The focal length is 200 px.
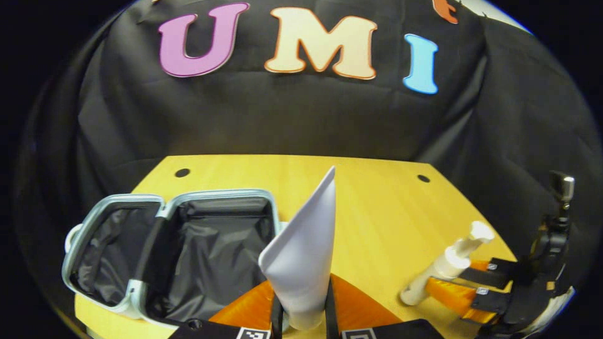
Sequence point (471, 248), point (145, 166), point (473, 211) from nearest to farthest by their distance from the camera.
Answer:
point (471, 248) < point (473, 211) < point (145, 166)

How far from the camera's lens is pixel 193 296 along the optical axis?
22.6 centimetres

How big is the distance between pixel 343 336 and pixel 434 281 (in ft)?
0.818

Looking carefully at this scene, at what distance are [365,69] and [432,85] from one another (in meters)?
0.281

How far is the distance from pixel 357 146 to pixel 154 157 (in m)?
0.769

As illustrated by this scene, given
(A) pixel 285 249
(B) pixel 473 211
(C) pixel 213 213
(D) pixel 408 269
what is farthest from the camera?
(B) pixel 473 211

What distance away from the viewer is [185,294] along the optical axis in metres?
0.225

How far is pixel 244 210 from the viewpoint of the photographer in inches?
15.14

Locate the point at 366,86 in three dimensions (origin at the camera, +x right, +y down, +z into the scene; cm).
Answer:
(20.3, -30.9, 57.1)

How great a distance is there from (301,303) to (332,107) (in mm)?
613

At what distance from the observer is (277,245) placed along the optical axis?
0.069 m

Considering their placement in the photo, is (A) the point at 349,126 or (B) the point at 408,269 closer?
(B) the point at 408,269

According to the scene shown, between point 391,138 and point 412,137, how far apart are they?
10.1 centimetres

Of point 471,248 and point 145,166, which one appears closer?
point 471,248

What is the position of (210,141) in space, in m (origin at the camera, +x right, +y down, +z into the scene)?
(-0.308, -0.115, 0.630)

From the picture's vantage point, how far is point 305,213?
0.240 ft

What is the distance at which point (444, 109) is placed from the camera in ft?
2.035

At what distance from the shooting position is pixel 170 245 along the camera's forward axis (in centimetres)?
28.7

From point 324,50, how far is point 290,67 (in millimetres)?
116

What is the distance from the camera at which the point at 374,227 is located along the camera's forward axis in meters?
0.412

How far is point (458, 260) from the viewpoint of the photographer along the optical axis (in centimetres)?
18.3

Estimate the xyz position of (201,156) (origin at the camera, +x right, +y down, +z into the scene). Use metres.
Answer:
(-0.361, -0.062, 0.661)

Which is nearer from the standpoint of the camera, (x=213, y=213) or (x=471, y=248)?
(x=471, y=248)
